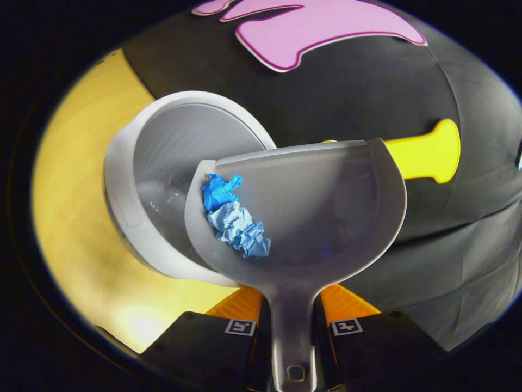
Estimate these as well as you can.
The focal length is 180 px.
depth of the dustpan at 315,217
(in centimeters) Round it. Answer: It's roughly 16 cm from the lens.
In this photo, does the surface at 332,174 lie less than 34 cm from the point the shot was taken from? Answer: Yes.
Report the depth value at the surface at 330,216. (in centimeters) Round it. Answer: That's 16 cm.
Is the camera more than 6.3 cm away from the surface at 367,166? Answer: Yes.
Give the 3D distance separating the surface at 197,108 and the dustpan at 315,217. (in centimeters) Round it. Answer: The distance is about 19 cm.
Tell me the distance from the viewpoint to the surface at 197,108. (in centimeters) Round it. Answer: It's about 17 cm away.
